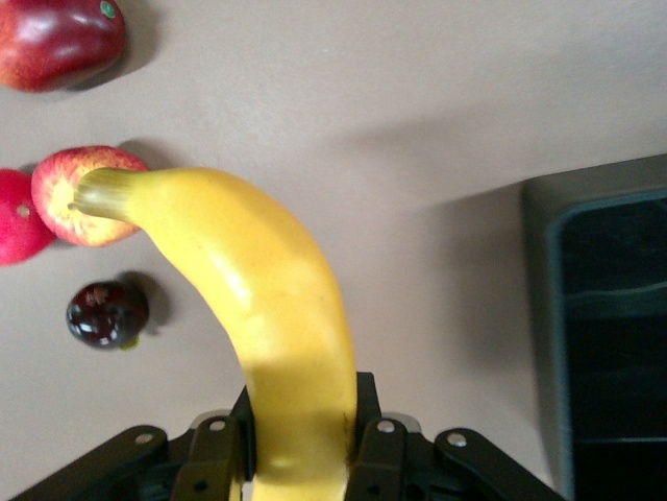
- The surface at (494,409) is how far from the camera in meters?
= 0.332
- camera to the surface at (93,279) longer than camera to the surface at (338,37)?
= Yep.
- Report the depth value at the surface at (380,191). (in meters)
= 0.287
- Is the surface at (648,99) farther from the camera than the surface at (579,270), or is it the other way around?
= surface at (579,270)
- Where along the depth axis is the surface at (117,229), counting from the camera in meters?
= 0.279
- How far do you reckon the surface at (380,191) is from the surface at (338,37) in meters?
= 0.104
